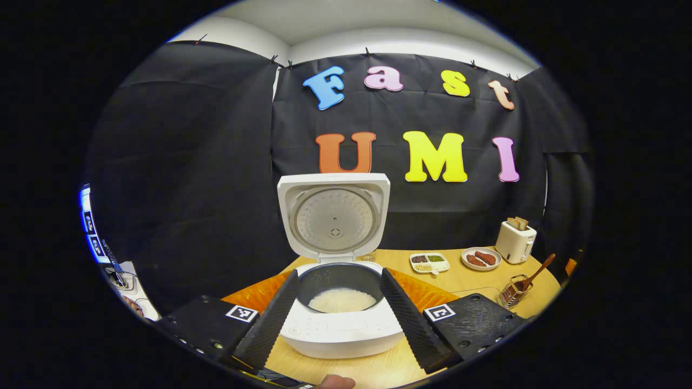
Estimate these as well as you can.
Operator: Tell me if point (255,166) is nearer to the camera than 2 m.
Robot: yes
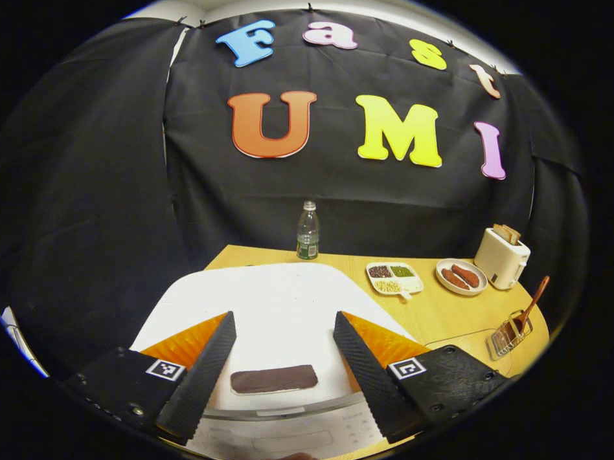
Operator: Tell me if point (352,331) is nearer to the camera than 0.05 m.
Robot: no
